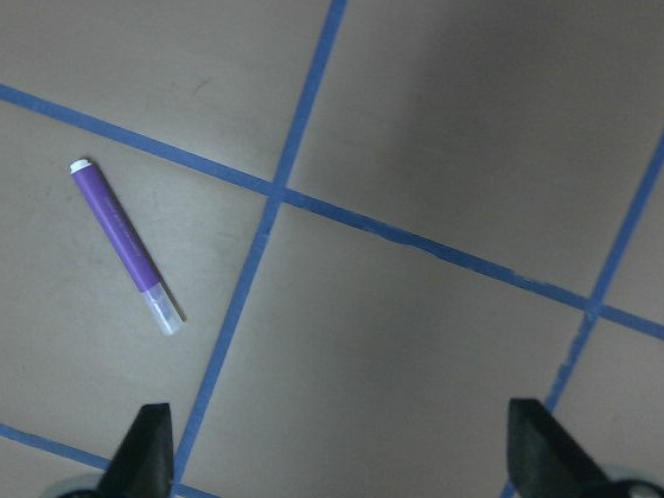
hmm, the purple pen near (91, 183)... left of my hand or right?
Left
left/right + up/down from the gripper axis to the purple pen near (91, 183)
14.9 cm to the left, 5.5 cm up
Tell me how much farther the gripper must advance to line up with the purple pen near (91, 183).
21.5 cm
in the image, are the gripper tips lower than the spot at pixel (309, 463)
No
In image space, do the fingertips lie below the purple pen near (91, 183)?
Yes
